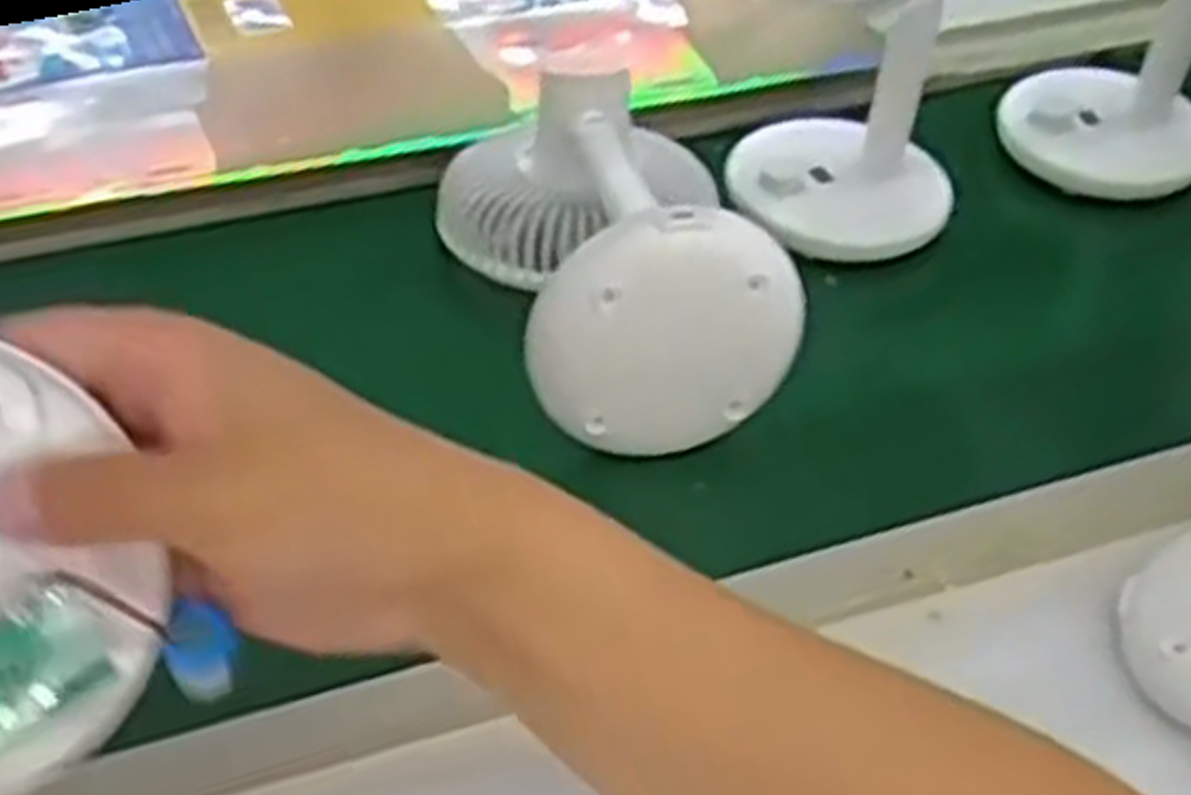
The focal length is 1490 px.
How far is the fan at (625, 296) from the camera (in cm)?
63.8
